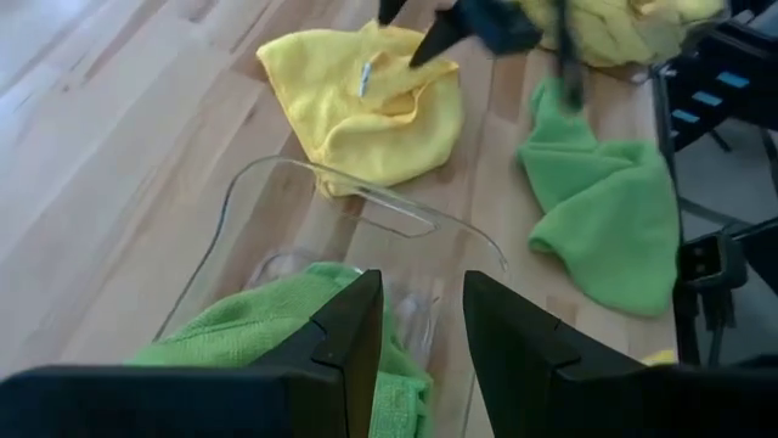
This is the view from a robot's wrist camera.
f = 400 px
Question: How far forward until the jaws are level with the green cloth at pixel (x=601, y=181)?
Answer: 26.7 cm

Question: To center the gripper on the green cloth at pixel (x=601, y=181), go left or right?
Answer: right

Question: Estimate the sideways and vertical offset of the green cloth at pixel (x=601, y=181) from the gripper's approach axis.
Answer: 18.7 cm right; 3.5 cm down

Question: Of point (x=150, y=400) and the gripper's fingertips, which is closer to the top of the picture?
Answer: the gripper's fingertips

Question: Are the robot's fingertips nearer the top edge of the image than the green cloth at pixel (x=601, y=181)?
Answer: no

